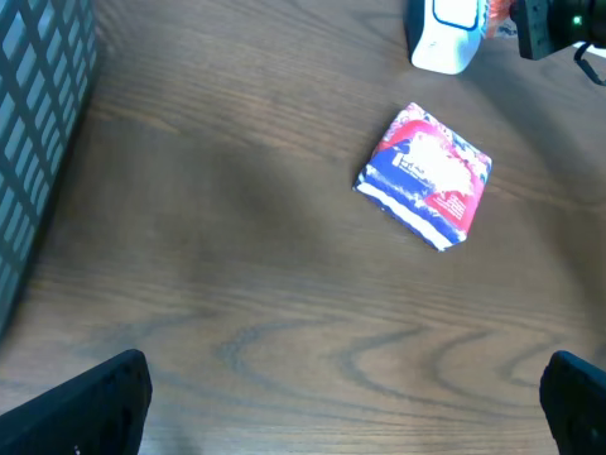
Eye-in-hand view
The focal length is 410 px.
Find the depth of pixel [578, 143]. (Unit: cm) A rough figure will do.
62
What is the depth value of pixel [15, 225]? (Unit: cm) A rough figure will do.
31
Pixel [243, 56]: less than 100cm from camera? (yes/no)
yes
